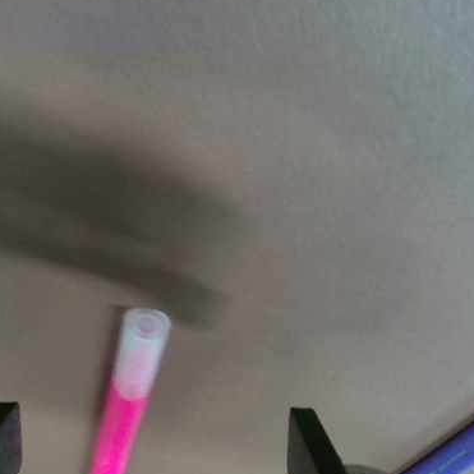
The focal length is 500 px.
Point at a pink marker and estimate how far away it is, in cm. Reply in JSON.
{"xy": [146, 327], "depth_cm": 16.8}
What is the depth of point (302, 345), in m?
0.19
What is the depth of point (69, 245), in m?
0.15
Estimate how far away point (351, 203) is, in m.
0.15
